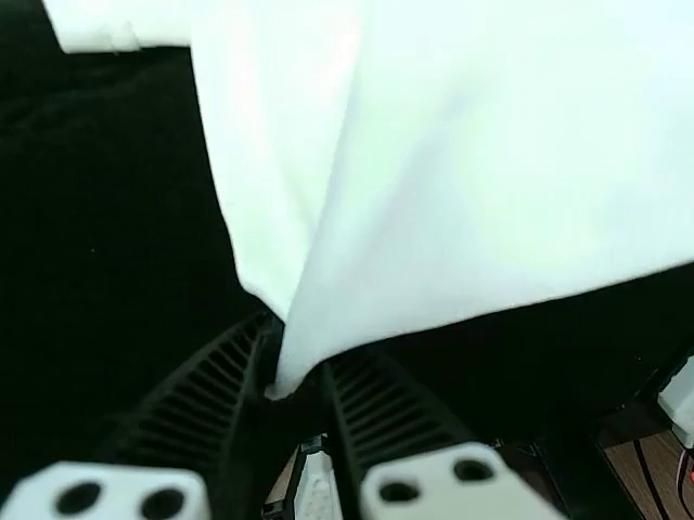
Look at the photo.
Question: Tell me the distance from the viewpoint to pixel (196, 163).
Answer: roughly 17.3 cm

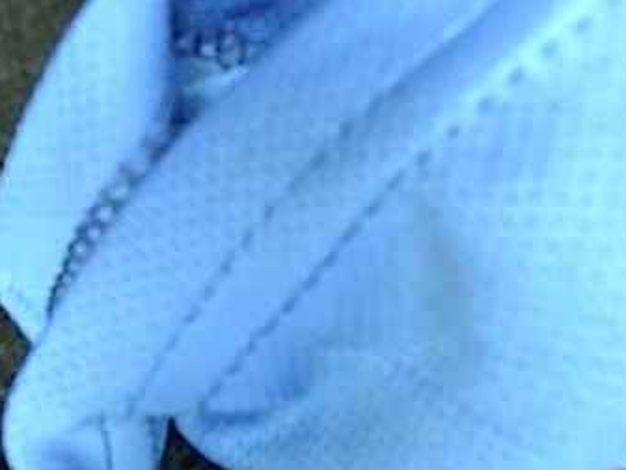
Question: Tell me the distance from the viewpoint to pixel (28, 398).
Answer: roughly 9.7 cm

